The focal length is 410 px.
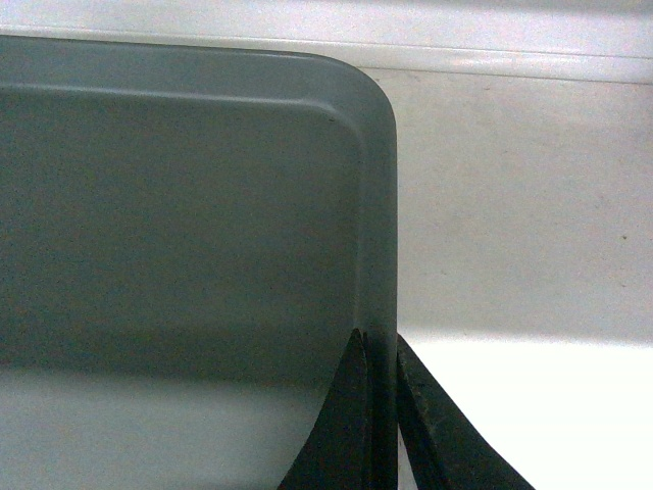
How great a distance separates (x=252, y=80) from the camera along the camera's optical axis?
0.145 m

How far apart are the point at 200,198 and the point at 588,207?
0.763ft

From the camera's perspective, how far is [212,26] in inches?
11.94

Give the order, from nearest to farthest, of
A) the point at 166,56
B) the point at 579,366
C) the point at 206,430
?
the point at 206,430
the point at 166,56
the point at 579,366

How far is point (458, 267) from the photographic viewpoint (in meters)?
0.226

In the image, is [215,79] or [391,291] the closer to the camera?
[391,291]

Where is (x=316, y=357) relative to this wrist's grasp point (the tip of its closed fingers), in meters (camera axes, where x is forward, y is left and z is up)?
(0.003, 0.014, -0.004)

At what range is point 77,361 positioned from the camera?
0.335 ft

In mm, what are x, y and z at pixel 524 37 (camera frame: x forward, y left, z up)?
(297, -138, 156)

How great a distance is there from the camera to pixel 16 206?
12.8cm

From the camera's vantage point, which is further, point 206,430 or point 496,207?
point 496,207

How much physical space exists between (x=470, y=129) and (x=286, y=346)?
0.782 feet

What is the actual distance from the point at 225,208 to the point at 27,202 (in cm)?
6.4

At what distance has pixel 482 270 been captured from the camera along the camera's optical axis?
0.741 ft

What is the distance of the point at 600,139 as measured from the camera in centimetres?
28.3

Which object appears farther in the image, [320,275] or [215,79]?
[215,79]

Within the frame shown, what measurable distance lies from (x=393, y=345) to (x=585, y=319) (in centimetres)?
16.7

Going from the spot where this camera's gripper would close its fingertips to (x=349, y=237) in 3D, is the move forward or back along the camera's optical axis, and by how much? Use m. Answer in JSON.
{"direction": "forward", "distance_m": 0.023}

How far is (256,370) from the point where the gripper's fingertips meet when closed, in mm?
29

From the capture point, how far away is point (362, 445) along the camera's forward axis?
6.6 cm

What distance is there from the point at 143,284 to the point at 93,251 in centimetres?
2.0

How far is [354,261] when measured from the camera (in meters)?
0.120

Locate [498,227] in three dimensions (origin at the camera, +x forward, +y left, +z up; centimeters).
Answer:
(24.2, -9.6, 1.4)

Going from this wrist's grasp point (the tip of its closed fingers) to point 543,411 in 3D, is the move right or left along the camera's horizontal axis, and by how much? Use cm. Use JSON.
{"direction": "right", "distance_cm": 8.6}

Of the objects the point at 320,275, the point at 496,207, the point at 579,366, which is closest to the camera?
the point at 320,275

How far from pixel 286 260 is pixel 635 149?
11.05 inches

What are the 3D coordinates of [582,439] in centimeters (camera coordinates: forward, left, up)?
(18.0, -10.9, -8.4)
